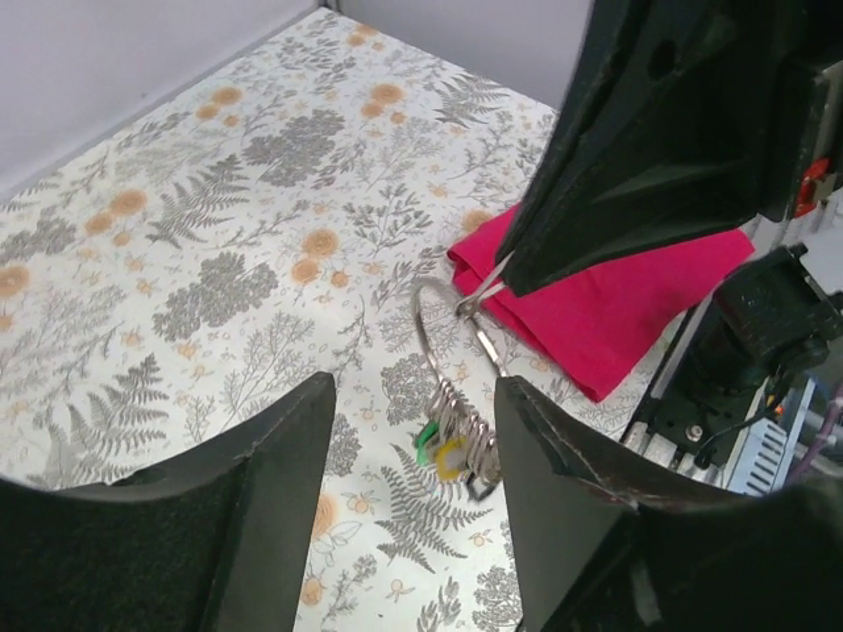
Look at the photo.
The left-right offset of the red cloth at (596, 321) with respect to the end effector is 0.173 m to the right.
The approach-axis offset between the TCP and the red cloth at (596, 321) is 0.242 m.
